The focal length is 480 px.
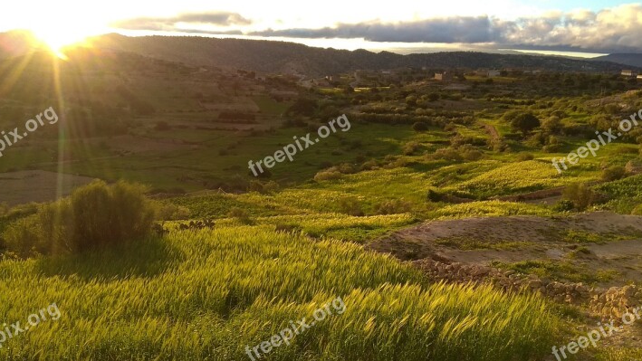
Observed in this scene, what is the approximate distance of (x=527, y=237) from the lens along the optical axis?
17807mm

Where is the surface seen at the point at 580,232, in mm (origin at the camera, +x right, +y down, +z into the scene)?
(10227, 2030, 19006)

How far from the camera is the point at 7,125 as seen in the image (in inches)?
2642

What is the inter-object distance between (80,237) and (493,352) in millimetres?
11027

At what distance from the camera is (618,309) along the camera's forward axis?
884 cm

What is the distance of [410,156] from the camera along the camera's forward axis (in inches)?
2119

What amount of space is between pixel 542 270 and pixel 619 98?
69857mm

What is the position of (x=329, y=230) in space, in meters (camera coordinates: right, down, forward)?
(0.30, 1.84, 17.80)

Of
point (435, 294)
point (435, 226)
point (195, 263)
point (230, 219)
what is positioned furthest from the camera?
point (230, 219)

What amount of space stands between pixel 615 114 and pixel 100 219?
6663 cm

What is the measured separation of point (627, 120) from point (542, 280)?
168 feet

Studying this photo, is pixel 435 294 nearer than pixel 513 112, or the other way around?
pixel 435 294

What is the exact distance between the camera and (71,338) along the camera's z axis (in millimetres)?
5614

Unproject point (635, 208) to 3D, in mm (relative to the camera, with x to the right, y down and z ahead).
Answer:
(15653, 1397, 24054)

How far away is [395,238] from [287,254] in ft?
18.5

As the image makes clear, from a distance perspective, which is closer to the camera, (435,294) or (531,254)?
(435,294)

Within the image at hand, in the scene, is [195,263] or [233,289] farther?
[195,263]

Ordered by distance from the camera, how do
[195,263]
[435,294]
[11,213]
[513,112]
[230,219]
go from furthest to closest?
1. [513,112]
2. [11,213]
3. [230,219]
4. [195,263]
5. [435,294]

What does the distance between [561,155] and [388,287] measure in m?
41.6

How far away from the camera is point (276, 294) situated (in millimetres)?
7981

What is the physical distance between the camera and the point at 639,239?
727 inches

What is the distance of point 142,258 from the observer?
430 inches

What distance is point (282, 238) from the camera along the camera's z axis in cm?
1321
